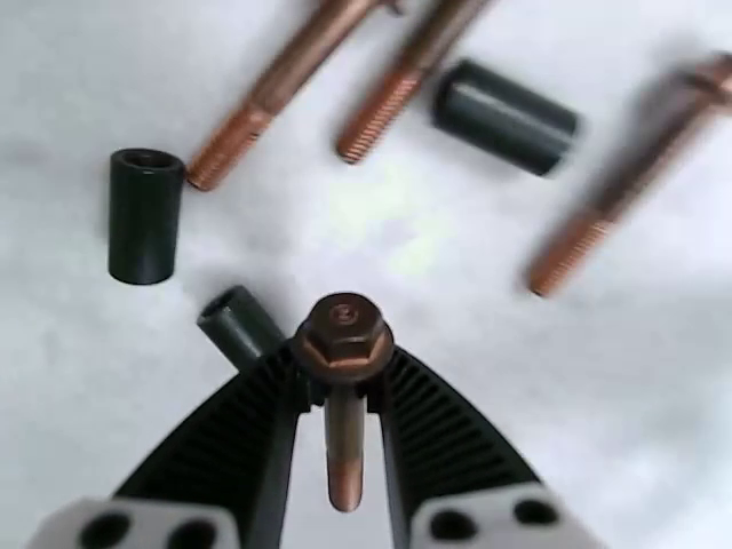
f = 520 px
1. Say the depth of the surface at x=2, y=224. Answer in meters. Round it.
0.16 meters
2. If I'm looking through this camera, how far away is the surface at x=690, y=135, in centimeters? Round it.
14 centimeters
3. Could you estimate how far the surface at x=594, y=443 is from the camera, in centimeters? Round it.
19 centimeters
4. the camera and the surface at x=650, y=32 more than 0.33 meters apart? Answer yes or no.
no
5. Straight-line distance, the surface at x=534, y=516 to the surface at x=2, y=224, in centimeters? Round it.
17 centimeters
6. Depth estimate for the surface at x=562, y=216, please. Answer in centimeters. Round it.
16 centimeters
